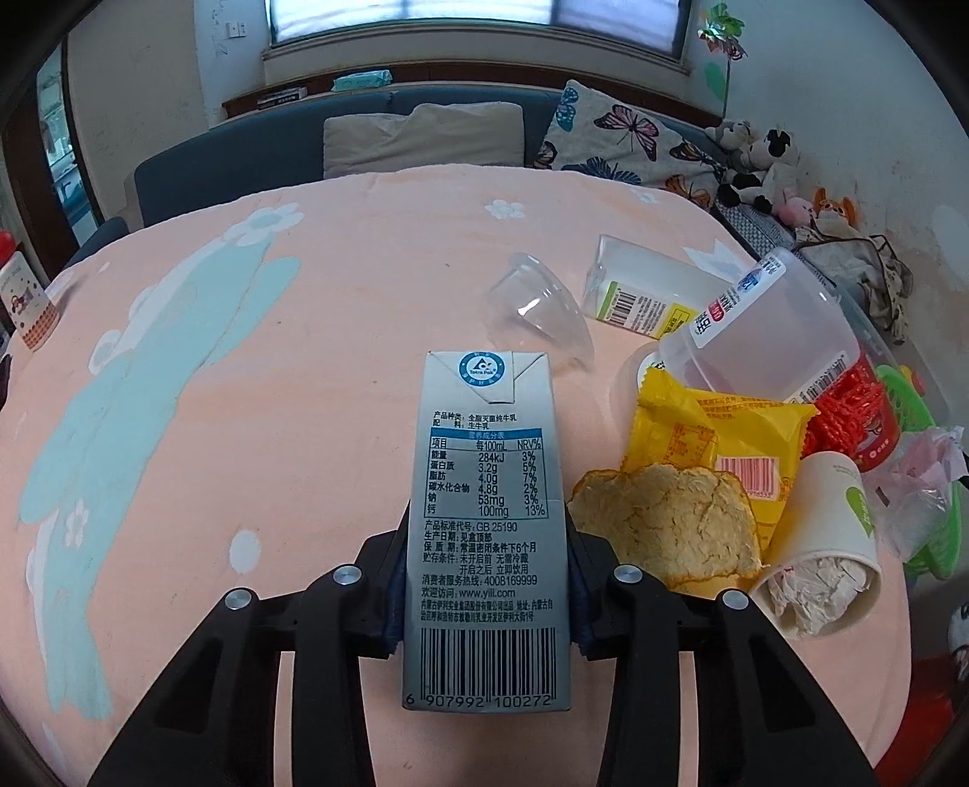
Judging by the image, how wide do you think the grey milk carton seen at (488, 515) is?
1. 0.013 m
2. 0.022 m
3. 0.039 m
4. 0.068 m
3.

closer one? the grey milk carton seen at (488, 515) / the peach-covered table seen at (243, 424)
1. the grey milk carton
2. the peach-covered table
1.

